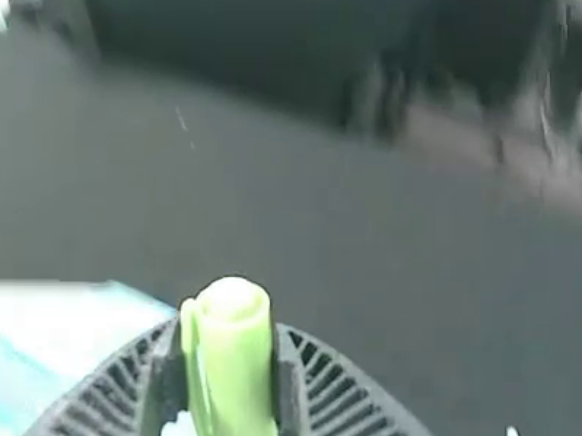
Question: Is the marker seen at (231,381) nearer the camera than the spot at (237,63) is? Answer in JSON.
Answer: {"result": true}

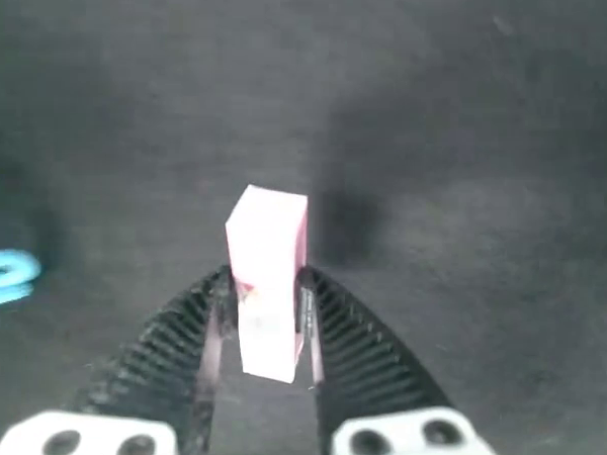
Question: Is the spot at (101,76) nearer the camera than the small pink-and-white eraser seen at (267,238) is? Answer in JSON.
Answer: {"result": false}

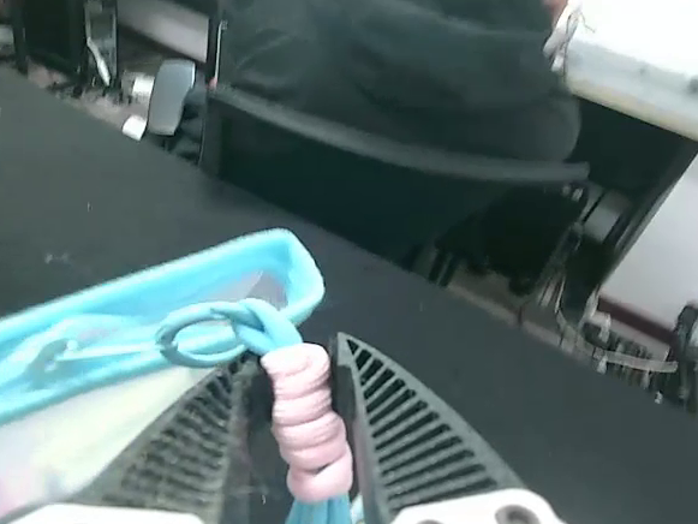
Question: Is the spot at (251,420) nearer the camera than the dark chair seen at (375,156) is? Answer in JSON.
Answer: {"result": true}

